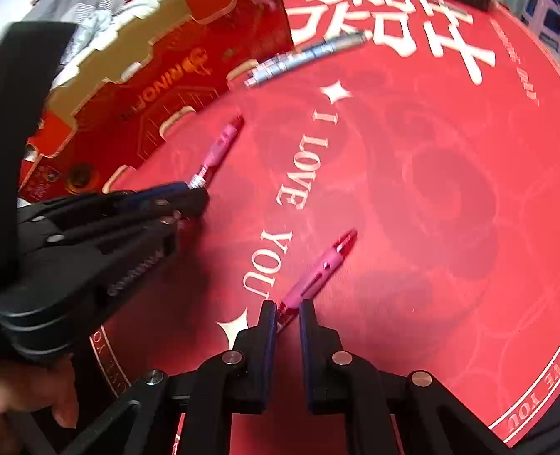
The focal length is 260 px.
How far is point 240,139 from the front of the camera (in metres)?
0.197

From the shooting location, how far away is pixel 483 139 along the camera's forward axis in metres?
0.148

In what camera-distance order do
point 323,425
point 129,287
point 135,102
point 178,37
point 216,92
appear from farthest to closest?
point 216,92 → point 135,102 → point 178,37 → point 323,425 → point 129,287

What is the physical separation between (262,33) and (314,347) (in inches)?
10.08

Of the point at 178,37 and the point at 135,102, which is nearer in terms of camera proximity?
the point at 178,37

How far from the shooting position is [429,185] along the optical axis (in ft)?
0.483

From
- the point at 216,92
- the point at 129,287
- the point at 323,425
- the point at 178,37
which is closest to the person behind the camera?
the point at 129,287

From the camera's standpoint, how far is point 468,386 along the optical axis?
99 mm

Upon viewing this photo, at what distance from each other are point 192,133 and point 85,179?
11.1 cm

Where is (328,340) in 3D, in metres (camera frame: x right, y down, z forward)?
(0.018, 0.043, 0.090)

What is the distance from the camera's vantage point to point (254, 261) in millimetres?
159

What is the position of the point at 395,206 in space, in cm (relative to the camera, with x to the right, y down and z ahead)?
(7.2, -1.4, 14.8)

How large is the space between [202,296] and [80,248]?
0.102 metres

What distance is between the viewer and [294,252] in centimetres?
15.4

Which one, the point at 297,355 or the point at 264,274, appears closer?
the point at 297,355

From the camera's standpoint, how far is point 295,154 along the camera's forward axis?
0.587 ft

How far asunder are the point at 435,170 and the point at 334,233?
0.085 m

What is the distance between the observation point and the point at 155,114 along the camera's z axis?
19.3cm

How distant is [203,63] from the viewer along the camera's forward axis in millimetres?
185

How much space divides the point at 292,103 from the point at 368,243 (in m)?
0.133

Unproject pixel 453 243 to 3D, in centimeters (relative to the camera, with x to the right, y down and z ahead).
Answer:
(10.6, 0.8, 13.2)

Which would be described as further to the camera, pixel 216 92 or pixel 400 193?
pixel 216 92

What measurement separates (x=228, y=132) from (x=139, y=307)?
0.155 meters
